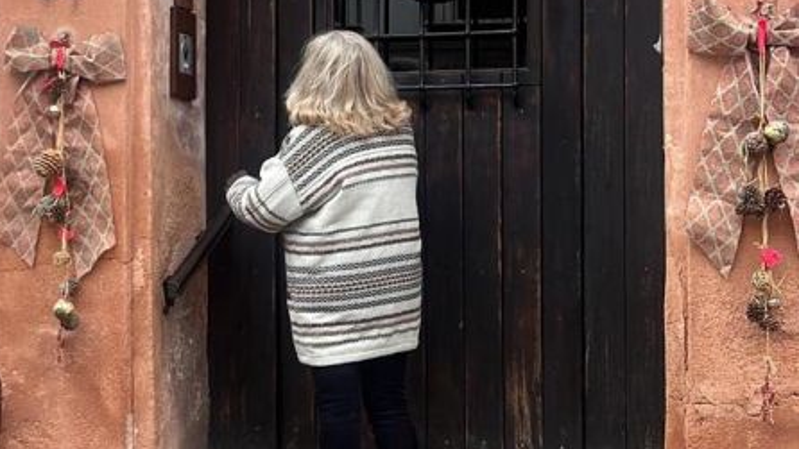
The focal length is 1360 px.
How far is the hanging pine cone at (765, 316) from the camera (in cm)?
369.5
